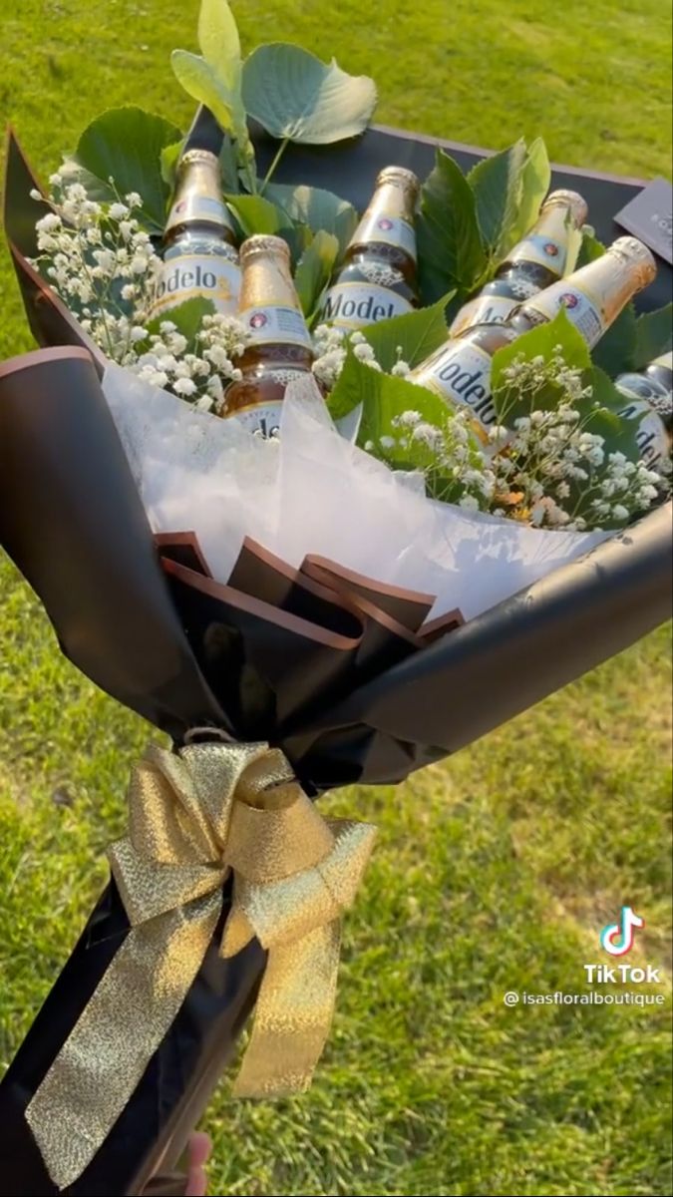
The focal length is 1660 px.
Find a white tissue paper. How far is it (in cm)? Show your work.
Location: (319, 502)
Endpoints: (114, 419), (545, 574)
Apparent size = sqrt((545 - 114)^2 + (574 - 419)^2) = 458 px
True size: about 25.7 cm
Distance from the camera = focal length * true size / apparent size = 1660 * 25.7 / 458 = 93.1 cm
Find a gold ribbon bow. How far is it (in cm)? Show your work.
Location: (180, 927)
Endpoints: (66, 1185), (289, 765)
Apparent size = sqrt((289 - 66)^2 + (1185 - 765)^2) = 476 px
True size: about 28.5 cm
Distance from the camera = focal length * true size / apparent size = 1660 * 28.5 / 476 = 99.4 cm
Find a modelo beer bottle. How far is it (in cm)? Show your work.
Location: (569, 292)
Endpoints: (435, 390), (650, 253)
Apparent size = sqrt((650 - 435)^2 + (390 - 253)^2) = 255 px
True size: about 16.7 cm
Distance from the camera = focal length * true size / apparent size = 1660 * 16.7 / 255 = 108.7 cm
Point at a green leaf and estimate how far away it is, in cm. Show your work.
Location: (448, 232)
Endpoints: (442, 150), (451, 289)
Apparent size = sqrt((451 - 442)^2 + (289 - 150)^2) = 139 px
True size: about 9.9 cm
Distance from the camera = focal length * true size / apparent size = 1660 * 9.9 / 139 = 118.2 cm
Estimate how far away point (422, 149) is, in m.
1.229
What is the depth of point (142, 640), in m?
0.911
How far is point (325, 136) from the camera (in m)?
1.196
